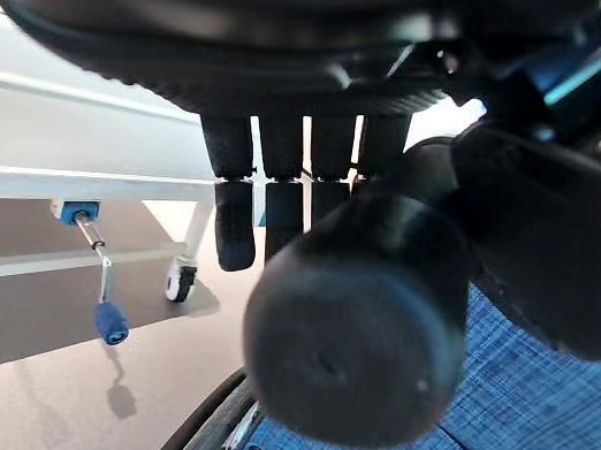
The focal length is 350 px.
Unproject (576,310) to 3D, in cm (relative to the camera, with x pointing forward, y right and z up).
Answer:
(6.0, 5.0, -1.5)

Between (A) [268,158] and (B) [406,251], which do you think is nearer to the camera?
(B) [406,251]

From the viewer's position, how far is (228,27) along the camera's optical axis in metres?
0.056

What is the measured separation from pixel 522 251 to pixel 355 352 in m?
0.041

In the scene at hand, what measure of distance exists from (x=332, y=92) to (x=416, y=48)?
0.068 feet

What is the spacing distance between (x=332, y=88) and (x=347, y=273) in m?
0.041

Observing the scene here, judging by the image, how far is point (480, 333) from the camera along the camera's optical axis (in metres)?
0.187

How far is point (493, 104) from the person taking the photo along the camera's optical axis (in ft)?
0.186

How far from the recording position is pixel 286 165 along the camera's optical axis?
0.134 metres

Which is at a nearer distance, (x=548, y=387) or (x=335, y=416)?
(x=335, y=416)

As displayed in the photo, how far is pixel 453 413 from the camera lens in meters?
0.202

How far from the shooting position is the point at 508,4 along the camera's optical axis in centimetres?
4.8

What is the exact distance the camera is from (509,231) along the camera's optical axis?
0.063 meters

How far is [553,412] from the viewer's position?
0.176 metres

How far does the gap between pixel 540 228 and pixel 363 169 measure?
0.225ft

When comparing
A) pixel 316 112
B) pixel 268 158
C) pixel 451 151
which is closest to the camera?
pixel 451 151

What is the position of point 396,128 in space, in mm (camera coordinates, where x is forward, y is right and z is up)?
(105, 29, 29)

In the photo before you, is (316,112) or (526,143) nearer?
(526,143)

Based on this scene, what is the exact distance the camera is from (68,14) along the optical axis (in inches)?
2.15

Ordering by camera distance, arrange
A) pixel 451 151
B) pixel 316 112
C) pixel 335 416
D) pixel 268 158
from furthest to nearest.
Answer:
pixel 268 158 → pixel 316 112 → pixel 451 151 → pixel 335 416

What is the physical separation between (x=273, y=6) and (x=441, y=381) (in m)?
0.056

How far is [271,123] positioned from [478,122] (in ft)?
0.225

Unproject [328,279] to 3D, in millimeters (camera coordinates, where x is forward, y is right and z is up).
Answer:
(45, 4, -7)
